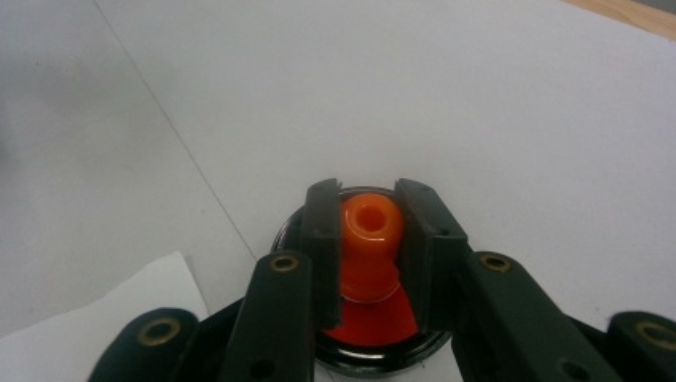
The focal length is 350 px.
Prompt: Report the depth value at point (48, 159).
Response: about 6.8 inches

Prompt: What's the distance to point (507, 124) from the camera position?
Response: about 7.1 inches

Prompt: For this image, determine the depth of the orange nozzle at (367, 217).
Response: about 3.7 inches

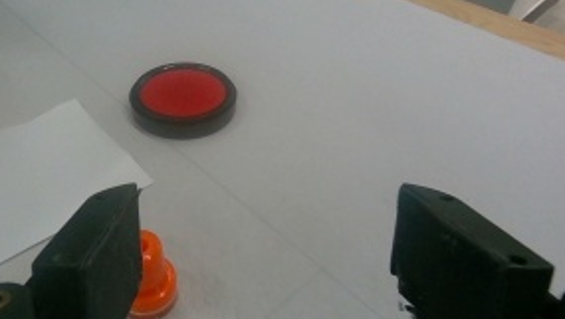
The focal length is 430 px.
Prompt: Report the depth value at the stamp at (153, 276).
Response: about 6.4 inches

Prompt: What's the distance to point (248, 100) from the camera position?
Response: about 11.8 inches

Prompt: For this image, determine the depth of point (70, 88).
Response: about 11.5 inches

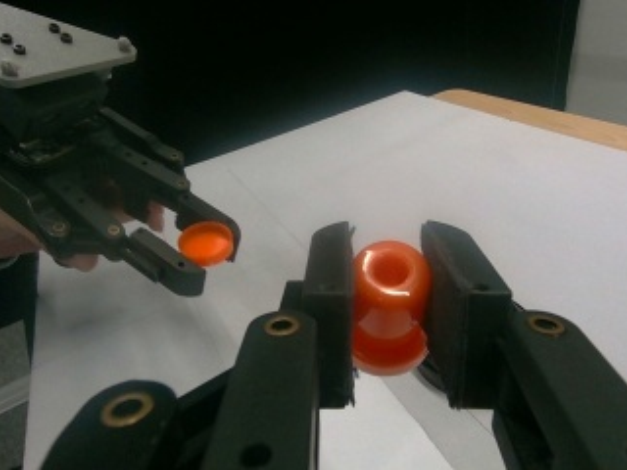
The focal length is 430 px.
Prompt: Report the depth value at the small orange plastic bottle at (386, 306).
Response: about 3.5 inches

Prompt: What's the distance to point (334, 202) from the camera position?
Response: about 15.5 inches

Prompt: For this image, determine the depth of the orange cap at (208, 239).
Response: about 8.6 inches

